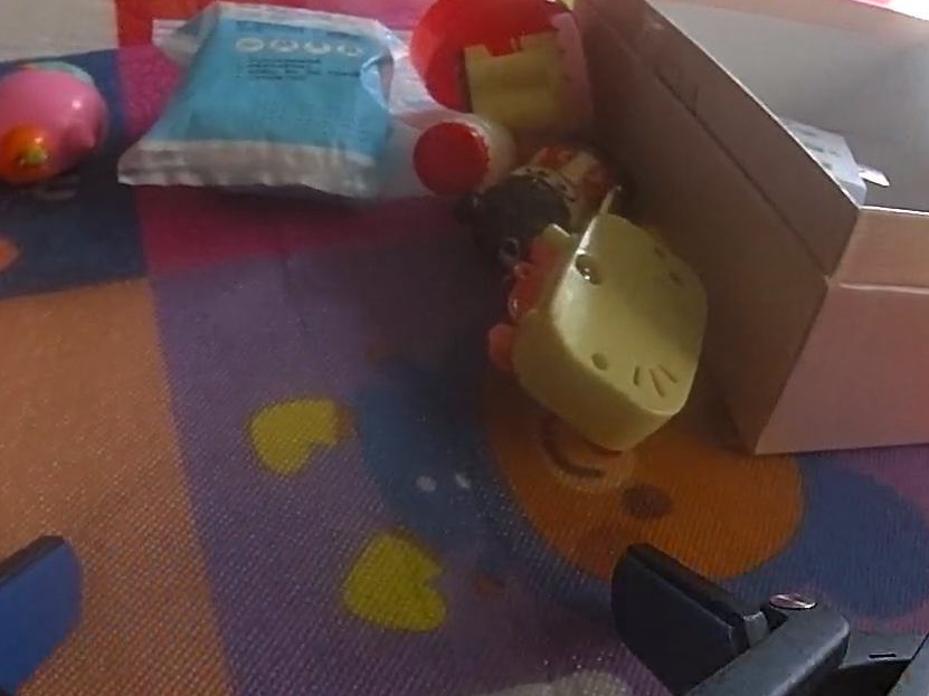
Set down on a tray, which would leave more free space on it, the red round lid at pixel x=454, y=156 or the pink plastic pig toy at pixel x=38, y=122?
the red round lid
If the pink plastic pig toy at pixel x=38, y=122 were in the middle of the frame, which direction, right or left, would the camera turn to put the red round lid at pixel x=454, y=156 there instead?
right
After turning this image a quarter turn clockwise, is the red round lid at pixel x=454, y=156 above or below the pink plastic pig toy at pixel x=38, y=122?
below
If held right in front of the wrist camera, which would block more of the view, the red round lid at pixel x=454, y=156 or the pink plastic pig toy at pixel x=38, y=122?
the pink plastic pig toy
